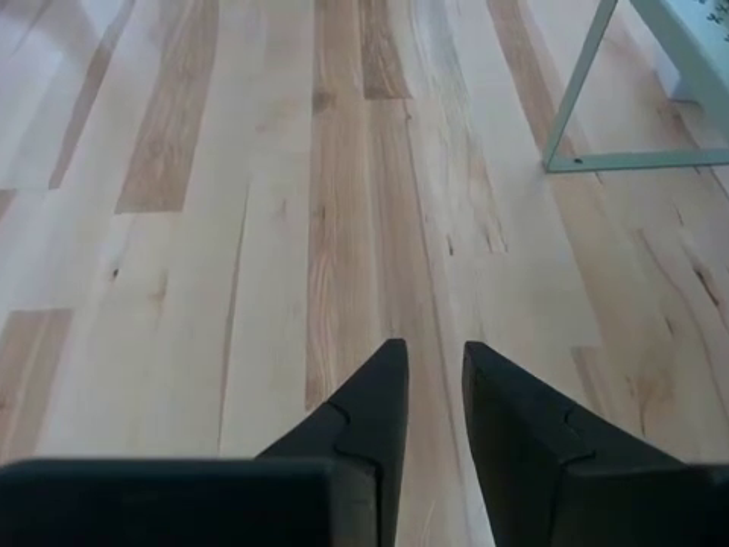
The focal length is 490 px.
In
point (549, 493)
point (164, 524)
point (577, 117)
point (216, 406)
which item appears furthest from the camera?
point (577, 117)

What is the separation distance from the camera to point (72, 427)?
261 mm

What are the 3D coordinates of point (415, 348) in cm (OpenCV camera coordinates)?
(3.0, 4.3, 28.4)

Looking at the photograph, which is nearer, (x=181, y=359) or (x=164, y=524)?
(x=164, y=524)

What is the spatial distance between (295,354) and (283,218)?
0.102 m

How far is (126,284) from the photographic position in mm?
310

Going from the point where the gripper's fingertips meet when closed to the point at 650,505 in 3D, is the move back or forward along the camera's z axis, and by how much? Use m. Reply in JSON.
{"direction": "back", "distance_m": 0.068}

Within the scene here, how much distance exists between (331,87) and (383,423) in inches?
15.50

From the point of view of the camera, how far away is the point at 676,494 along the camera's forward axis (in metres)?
0.037

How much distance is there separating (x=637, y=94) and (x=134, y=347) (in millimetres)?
433

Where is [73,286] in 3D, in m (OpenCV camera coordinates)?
(-0.177, 0.008, 0.309)

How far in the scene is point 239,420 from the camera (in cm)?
26.2

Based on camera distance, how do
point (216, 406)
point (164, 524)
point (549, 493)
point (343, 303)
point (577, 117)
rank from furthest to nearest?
1. point (577, 117)
2. point (343, 303)
3. point (216, 406)
4. point (549, 493)
5. point (164, 524)

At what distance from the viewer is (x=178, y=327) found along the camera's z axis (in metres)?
0.293

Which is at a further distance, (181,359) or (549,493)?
(181,359)

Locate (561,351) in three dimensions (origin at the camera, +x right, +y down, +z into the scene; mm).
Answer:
(115, 45, 282)

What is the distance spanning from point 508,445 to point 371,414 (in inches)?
0.86

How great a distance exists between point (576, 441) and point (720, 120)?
0.177 metres

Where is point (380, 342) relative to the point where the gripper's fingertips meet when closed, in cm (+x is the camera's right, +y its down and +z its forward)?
(-0.7, 2.1, 17.9)

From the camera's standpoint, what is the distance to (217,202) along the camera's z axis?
0.347 meters

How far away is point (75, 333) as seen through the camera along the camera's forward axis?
0.291 meters

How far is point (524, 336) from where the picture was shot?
0.288 m

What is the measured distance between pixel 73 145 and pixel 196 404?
9.33 inches

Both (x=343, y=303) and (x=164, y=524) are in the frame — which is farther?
(x=343, y=303)

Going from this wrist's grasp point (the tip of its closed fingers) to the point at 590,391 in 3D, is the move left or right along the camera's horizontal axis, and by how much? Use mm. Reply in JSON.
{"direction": "right", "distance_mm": 109}

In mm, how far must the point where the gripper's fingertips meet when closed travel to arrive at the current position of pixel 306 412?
172

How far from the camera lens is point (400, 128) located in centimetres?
38.9
